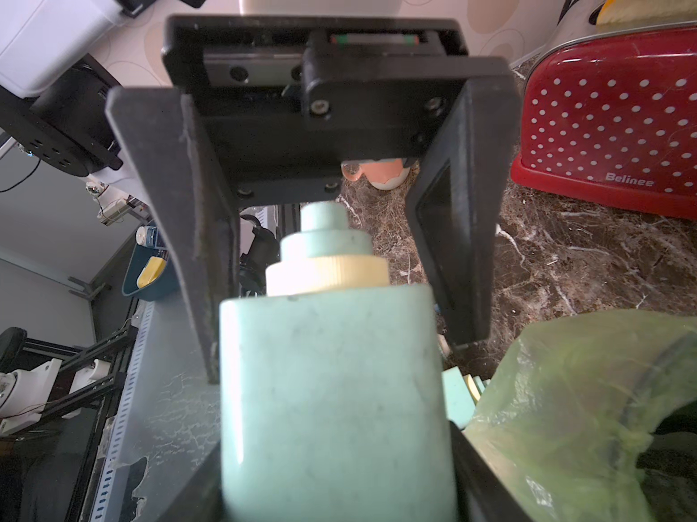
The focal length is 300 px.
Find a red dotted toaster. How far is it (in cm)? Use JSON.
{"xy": [647, 133], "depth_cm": 30.2}
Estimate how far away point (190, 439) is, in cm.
53.8
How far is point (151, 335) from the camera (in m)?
0.735
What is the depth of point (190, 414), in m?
0.564
